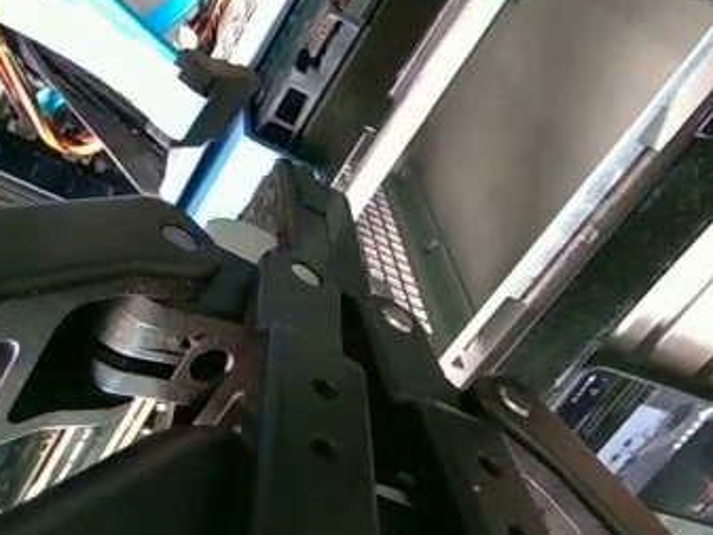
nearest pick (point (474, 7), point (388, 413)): Point (388, 413)
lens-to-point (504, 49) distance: 310 millimetres
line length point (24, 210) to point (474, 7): 115 millimetres
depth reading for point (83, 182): 321 millimetres
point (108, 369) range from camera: 109 millimetres
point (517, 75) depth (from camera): 294 millimetres
